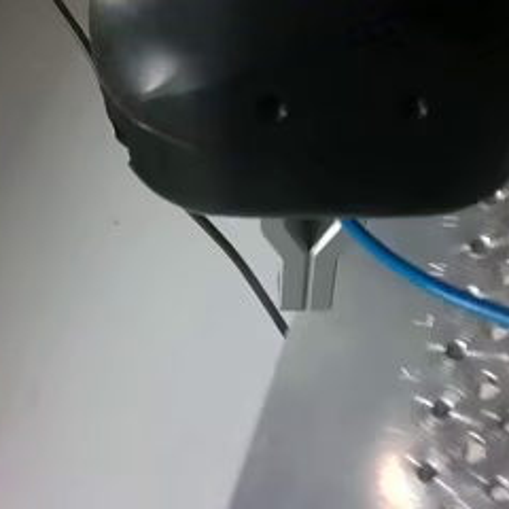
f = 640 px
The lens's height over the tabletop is 20.0 cm.
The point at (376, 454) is 0.0 cm above the tabletop.
